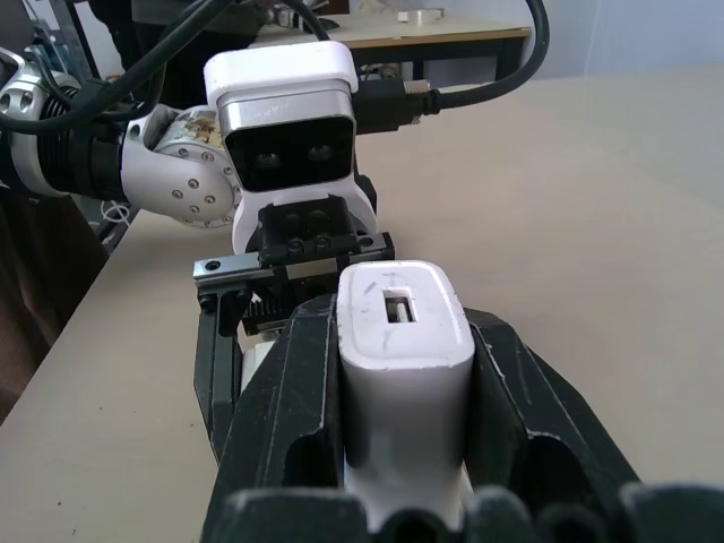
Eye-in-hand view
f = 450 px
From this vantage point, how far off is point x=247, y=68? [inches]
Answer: 5.3
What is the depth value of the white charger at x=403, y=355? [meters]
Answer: 0.070
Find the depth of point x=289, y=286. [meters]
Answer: 0.156
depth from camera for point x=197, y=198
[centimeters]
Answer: 26.6
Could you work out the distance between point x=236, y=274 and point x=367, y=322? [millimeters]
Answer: 82
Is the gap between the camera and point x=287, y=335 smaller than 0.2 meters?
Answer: yep
